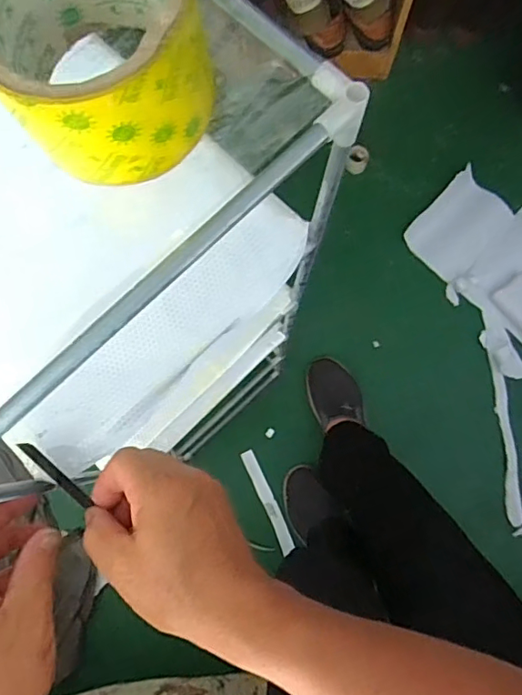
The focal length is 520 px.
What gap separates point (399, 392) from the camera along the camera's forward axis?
1184mm

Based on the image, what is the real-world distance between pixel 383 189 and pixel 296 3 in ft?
1.42

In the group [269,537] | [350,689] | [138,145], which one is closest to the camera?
[138,145]

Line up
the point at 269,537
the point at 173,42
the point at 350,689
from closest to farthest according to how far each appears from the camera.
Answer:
the point at 173,42, the point at 350,689, the point at 269,537

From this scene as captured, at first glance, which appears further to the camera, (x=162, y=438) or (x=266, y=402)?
(x=266, y=402)

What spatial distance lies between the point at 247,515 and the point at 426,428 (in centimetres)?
43.9

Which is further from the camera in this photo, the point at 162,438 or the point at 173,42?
the point at 162,438

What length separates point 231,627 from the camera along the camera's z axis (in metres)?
0.28

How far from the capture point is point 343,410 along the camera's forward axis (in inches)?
42.00

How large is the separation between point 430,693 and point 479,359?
3.248ft

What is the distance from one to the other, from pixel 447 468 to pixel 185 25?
111.0 centimetres

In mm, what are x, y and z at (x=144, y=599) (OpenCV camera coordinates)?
(-67, 144, 297)

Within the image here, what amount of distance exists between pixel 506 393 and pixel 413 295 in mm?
293

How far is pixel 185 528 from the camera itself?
30.2 centimetres

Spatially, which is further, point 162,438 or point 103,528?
point 162,438

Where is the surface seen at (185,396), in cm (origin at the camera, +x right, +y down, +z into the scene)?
(-7.8, 5.1, 54.6)

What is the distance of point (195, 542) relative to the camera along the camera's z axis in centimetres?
30.0

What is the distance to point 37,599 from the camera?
1.014ft

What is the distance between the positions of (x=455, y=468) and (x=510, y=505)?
129 mm

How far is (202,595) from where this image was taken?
0.942ft

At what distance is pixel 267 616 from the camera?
11.03 inches

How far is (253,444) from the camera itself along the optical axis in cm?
111.0

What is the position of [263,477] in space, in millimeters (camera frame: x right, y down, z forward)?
(5, 272, 1095)
